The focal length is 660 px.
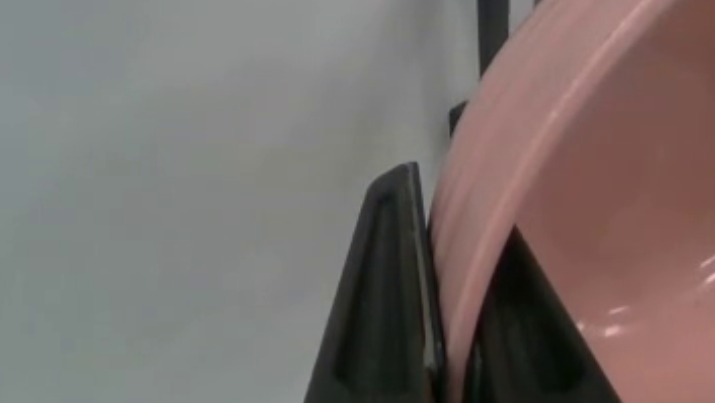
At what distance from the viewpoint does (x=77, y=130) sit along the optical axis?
16.2 cm

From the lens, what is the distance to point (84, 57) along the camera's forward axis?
15.2cm

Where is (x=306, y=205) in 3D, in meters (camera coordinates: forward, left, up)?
(0.222, 0.017, -0.002)

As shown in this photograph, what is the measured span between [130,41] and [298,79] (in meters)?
0.049

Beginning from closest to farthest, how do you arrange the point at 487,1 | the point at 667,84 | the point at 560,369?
the point at 560,369, the point at 667,84, the point at 487,1

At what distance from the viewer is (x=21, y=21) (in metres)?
0.141

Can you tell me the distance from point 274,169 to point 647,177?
0.107 meters

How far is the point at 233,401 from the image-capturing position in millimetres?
261

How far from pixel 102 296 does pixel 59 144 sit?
0.172 ft

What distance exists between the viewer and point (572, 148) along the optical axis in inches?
5.37

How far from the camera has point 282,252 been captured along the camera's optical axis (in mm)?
228

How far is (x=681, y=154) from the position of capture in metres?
0.145

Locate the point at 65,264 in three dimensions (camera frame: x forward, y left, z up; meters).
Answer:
(0.180, 0.078, -0.017)

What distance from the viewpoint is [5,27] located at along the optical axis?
0.458 ft

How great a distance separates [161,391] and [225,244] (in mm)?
64

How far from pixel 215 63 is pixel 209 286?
0.078 m

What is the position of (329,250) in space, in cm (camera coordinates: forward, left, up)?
(24.2, 1.1, -1.8)

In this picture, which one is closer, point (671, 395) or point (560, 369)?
point (560, 369)

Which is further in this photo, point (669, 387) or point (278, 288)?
point (278, 288)

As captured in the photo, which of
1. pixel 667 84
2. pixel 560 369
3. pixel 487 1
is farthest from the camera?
pixel 487 1

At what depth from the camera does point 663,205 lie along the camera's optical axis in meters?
0.150

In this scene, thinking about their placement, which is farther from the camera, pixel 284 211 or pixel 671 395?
pixel 284 211

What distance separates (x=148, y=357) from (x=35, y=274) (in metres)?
0.055
